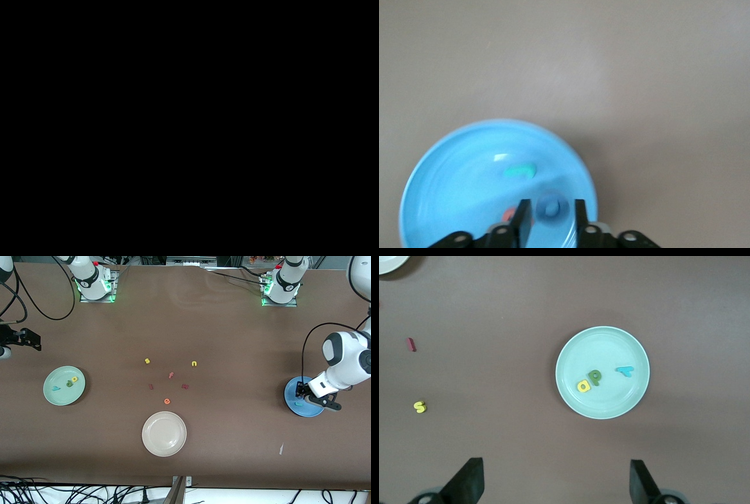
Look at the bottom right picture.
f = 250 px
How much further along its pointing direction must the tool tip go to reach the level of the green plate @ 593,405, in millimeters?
Close to 383 millimeters.
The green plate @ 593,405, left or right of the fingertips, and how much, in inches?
2.1 inches right or so.
